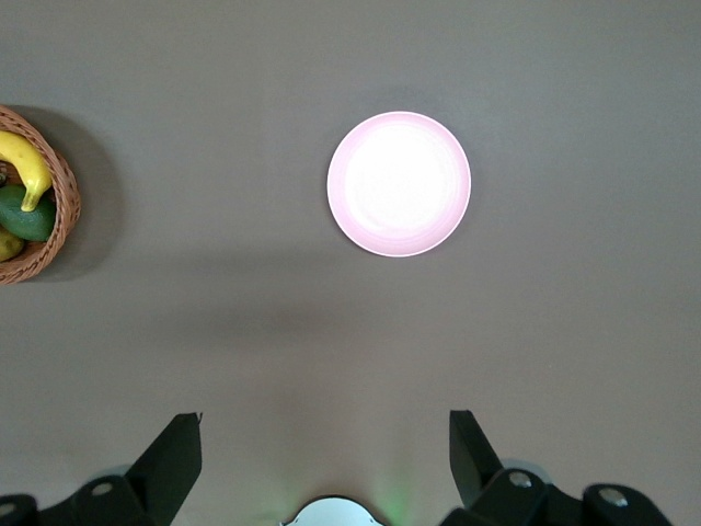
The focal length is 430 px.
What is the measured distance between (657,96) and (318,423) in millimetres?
687

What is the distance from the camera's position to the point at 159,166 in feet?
1.981

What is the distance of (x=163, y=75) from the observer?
0.580 metres

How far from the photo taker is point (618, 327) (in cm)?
64.2

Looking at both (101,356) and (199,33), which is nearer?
(199,33)

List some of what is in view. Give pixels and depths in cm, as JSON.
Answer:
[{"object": "banana", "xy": [26, 164], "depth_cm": 54.0}]

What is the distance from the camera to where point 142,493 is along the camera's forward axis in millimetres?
112

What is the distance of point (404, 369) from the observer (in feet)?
2.165

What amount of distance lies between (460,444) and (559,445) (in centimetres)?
66.9

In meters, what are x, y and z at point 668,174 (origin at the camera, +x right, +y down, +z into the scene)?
(0.449, -0.128, 0.597)

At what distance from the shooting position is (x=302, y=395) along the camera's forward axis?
67.0 cm

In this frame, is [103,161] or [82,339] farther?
[82,339]

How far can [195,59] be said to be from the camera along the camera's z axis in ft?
1.889

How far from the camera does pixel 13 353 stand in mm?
663

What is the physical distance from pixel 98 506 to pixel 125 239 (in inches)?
23.84

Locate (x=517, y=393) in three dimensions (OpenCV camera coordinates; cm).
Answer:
(25.9, 20.4, 66.6)

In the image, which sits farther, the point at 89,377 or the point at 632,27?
the point at 89,377

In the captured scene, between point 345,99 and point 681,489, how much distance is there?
0.822m
